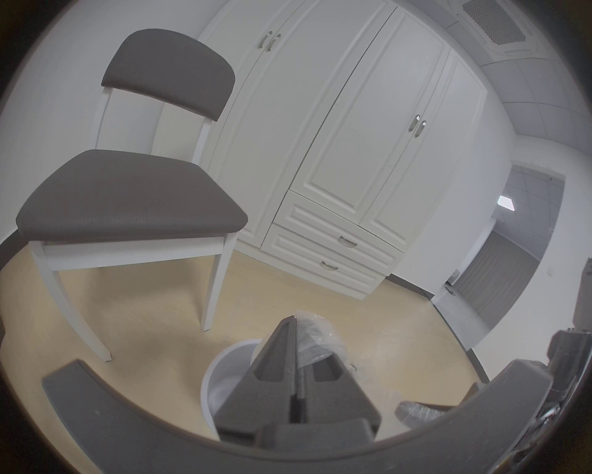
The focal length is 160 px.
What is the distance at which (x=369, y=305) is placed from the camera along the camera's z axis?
1.040 m

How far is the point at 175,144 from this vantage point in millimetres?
615

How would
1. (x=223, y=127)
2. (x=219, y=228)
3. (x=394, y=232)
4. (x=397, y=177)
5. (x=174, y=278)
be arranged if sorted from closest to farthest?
(x=219, y=228) < (x=174, y=278) < (x=223, y=127) < (x=397, y=177) < (x=394, y=232)

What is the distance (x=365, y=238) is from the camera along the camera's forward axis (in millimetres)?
820

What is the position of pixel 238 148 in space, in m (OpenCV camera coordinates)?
(-0.258, -0.405, 0.644)

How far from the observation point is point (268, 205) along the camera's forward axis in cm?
76.1

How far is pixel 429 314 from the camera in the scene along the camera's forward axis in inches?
55.21

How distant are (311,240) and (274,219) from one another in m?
0.220

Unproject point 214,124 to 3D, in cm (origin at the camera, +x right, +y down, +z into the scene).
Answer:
(-37.2, -51.9, 59.1)

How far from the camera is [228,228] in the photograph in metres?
0.259

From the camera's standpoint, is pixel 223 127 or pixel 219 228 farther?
pixel 223 127

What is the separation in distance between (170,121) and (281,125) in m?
0.583

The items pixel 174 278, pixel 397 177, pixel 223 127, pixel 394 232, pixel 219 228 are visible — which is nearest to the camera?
pixel 219 228

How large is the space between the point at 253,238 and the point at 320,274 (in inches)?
17.60

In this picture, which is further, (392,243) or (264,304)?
(392,243)

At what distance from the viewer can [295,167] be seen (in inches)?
26.86

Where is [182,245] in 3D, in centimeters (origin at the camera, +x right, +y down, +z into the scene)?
(-18.9, 1.3, 23.4)

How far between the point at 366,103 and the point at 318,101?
0.219m

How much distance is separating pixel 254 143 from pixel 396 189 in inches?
28.29

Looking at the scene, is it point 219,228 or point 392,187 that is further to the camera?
point 392,187

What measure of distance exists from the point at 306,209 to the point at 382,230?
0.434m

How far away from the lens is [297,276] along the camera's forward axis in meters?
0.961

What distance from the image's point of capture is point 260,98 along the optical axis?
1.794 feet
